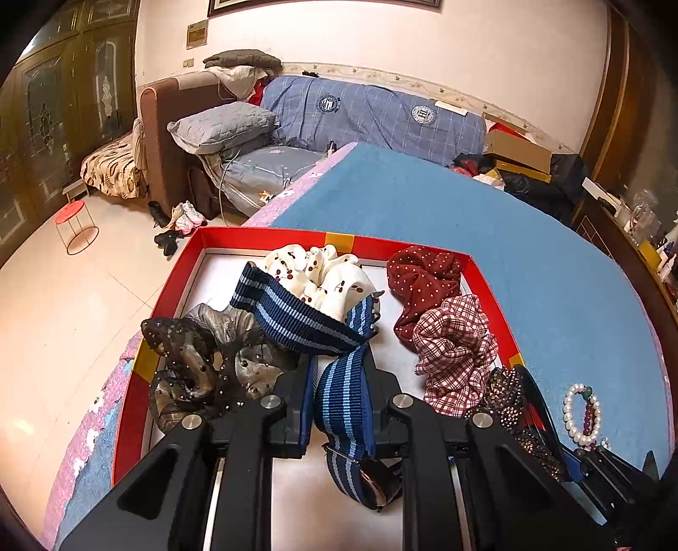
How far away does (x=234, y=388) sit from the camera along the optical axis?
4.12 inches

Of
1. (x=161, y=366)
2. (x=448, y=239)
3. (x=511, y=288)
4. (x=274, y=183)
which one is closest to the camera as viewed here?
(x=161, y=366)

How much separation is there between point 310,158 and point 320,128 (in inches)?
10.69

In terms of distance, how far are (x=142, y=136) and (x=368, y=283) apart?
5.670ft

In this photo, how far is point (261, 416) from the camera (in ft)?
0.226

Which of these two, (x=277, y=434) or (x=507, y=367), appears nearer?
(x=277, y=434)

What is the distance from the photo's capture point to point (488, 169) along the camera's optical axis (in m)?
1.012

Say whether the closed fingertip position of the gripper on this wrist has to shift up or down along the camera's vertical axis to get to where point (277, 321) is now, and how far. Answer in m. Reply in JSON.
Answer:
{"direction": "up", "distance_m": 0.019}

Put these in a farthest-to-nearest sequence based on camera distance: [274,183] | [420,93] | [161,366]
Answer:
[420,93]
[274,183]
[161,366]

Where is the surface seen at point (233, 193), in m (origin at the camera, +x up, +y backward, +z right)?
(0.485, -1.265, -0.560)

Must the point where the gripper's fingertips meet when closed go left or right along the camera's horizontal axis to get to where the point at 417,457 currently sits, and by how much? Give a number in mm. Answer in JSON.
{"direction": "right", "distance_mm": 21}

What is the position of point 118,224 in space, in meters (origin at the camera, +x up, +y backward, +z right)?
(0.459, -1.450, -1.694)

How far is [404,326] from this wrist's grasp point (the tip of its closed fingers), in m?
0.069

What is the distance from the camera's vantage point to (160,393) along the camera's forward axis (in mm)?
94

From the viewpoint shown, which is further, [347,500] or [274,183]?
[274,183]

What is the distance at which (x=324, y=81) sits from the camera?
1338mm

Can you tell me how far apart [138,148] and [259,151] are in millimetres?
809

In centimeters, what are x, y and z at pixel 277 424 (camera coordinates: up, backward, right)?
(-4.3, -7.0, -1.8)

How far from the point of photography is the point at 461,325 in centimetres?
13.9

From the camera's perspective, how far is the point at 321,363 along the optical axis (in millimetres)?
111

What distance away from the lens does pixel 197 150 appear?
107.5 cm

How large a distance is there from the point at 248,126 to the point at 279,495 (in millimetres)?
1623

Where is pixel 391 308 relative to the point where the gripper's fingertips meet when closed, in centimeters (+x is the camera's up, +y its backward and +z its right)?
(1.5, -7.9, 4.4)

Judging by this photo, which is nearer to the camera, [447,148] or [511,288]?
[511,288]

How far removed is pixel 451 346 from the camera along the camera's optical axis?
0.135 meters

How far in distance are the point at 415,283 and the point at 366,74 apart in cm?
184.5

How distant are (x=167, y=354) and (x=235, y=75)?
1867 millimetres
